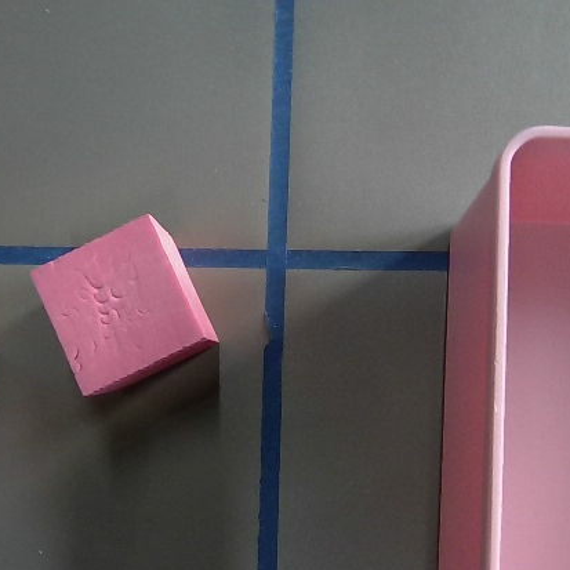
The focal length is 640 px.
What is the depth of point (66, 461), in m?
0.338
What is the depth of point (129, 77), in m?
0.345
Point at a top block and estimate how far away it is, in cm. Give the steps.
Pixel: (123, 307)
Edges: (93, 241), (152, 372)
Size in pixels = sqrt((152 - 93)^2 + (372 - 241)^2) = 144 px
Physical size ≈ 6.4 cm
Depth = focal length * physical size / size in pixels = 640 * 6.4 / 144 = 28.4 cm
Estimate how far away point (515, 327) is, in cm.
31.7
